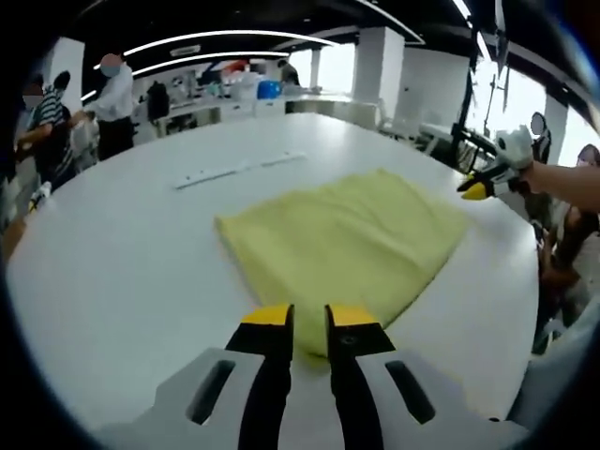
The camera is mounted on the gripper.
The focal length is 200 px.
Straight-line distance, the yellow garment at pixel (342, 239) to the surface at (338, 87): 5.31 m.
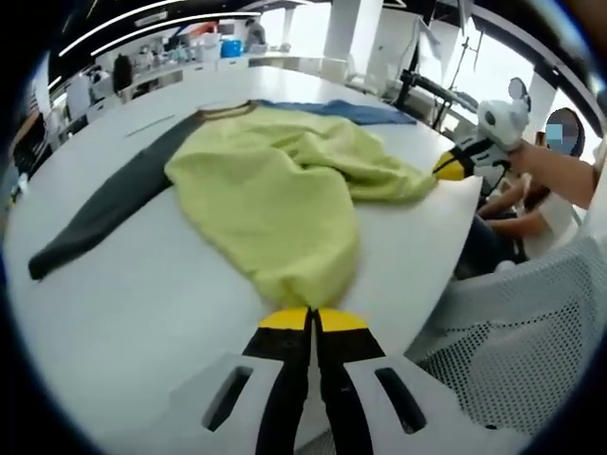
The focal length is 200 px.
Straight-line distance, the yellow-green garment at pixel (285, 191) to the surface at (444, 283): 0.18 m.
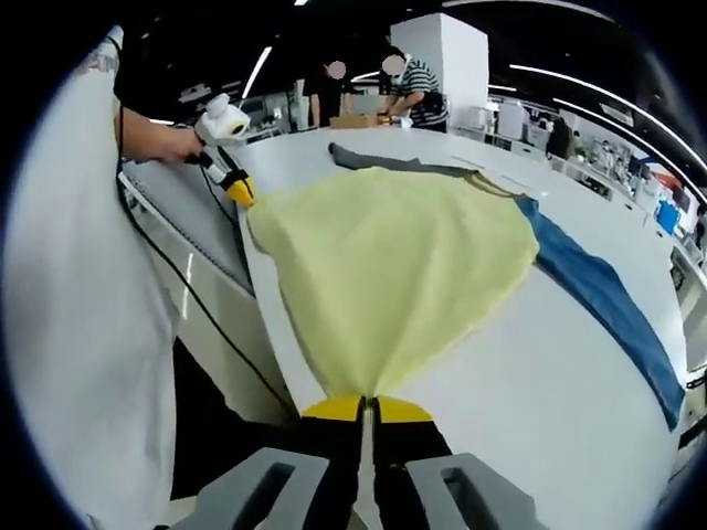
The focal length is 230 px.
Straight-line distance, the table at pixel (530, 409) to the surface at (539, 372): 0.03 m.
